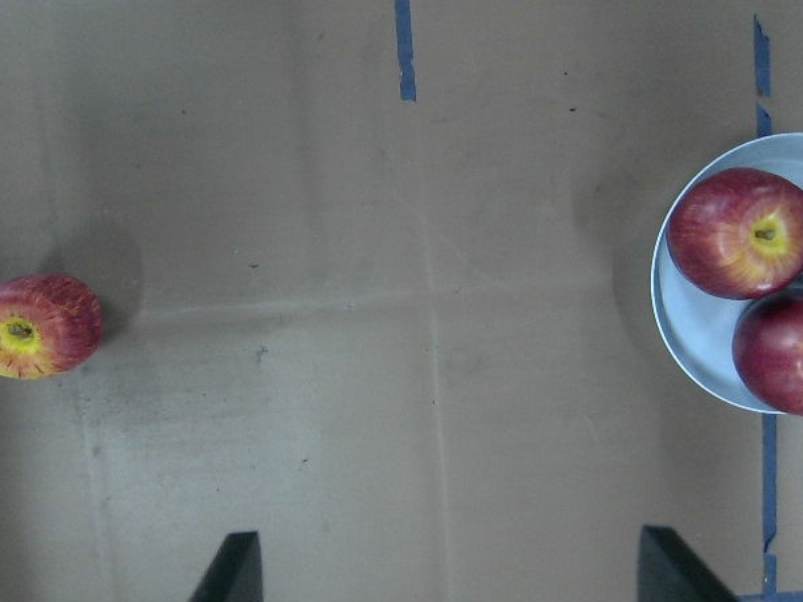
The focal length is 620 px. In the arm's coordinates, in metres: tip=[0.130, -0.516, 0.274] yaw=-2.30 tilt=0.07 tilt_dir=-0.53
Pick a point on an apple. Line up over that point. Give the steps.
Apple: pixel (38, 323)
Spot straight below the gripper: (424, 388)
Error right in the picture ≈ -0.230 m
Error up in the picture ≈ 0.053 m
Picture right, in the arm's axes = (cos(yaw), sin(yaw)) = (cos(-2.30), sin(-2.30)) = (-0.666, -0.746)
Picture up, in the arm's axes = (-sin(yaw), cos(yaw)) = (0.746, -0.666)
Move = error right * picture right + error up * picture up = -0.230 * (-0.666, -0.746) + 0.053 * (0.746, -0.666) = (0.193, 0.136) m
New position = tip + move = (0.130, -0.516) + (0.193, 0.136) = (0.323, -0.380) m
Length of the move = sqrt(0.193^2 + 0.136^2) = 0.236 m
Already lined up (within 0.02 m)? 0.236 >= 0.02, so no
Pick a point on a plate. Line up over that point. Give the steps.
Plate: pixel (695, 321)
Spot straight below the gripper: (424, 388)
Error right in the picture ≈ 0.182 m
Error up in the picture ≈ 0.044 m
Picture right, in the arm's axes = (cos(yaw), sin(yaw)) = (cos(-2.30), sin(-2.30)) = (-0.666, -0.746)
Picture up, in the arm's axes = (-sin(yaw), cos(yaw)) = (0.746, -0.666)
Move = error right * picture right + error up * picture up = 0.182 * (-0.666, -0.746) + 0.044 * (0.746, -0.666) = (-0.088, -0.165) m
New position = tip + move = (0.130, -0.516) + (-0.088, -0.165) = (0.042, -0.681) m
Length of the move = sqrt((-0.088)^2 + (-0.165)^2) = 0.187 m
Already lined up (within 0.02 m)? 0.187 >= 0.02, so no
